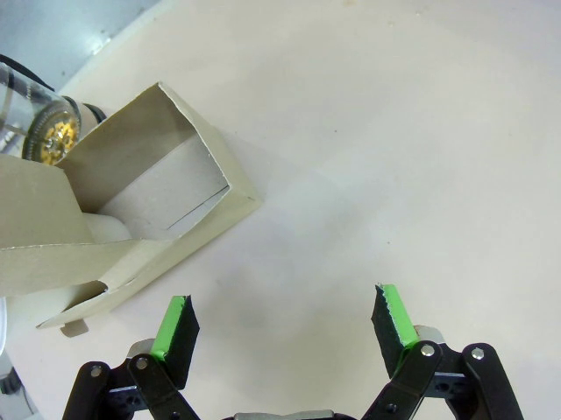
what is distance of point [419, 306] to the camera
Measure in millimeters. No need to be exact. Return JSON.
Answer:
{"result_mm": 224}
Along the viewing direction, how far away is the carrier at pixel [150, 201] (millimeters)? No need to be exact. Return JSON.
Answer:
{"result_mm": 260}
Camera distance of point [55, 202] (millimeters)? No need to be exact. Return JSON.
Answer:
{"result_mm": 147}
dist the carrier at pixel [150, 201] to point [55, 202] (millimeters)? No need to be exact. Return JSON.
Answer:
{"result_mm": 114}
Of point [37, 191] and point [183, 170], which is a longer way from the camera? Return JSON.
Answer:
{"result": "point [183, 170]"}
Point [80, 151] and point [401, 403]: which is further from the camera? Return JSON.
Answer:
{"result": "point [80, 151]"}
